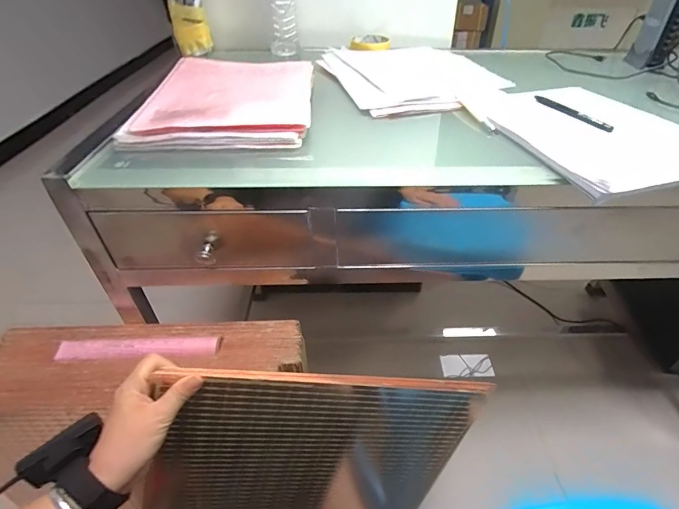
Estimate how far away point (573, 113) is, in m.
0.553
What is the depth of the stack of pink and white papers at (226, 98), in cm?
59.0
